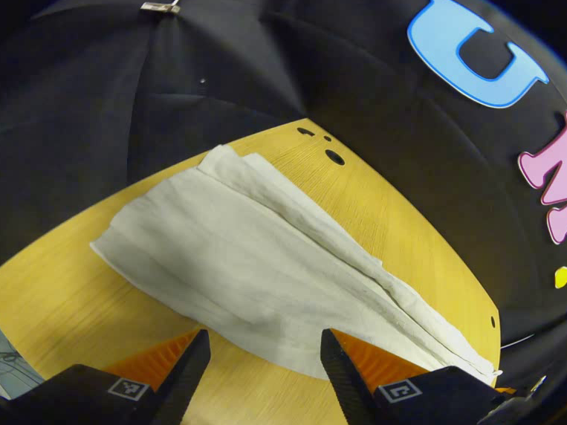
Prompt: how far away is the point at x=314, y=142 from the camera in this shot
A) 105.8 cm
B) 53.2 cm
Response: B)

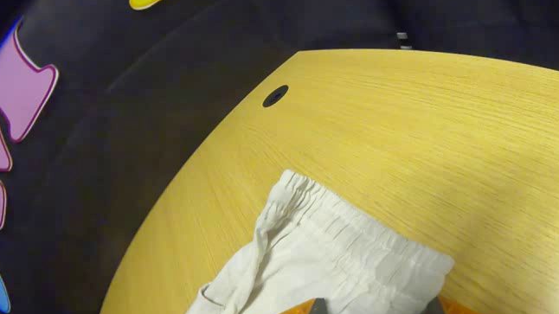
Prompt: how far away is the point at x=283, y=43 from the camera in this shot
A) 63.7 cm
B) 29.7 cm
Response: A)

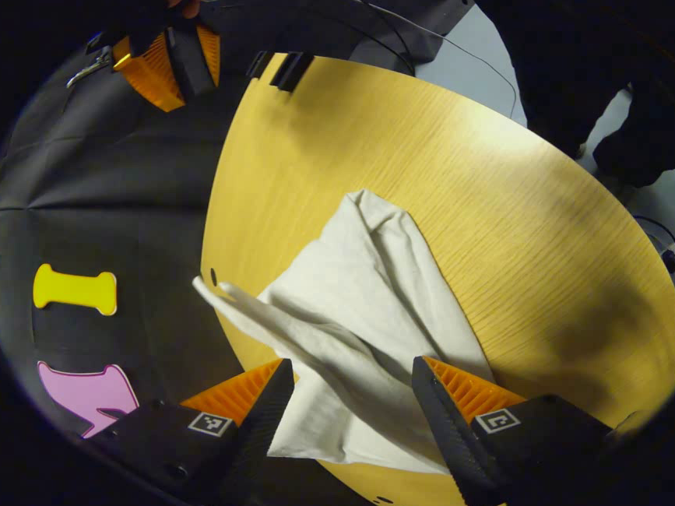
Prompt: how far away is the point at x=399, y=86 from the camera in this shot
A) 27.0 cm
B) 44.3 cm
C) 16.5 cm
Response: C)

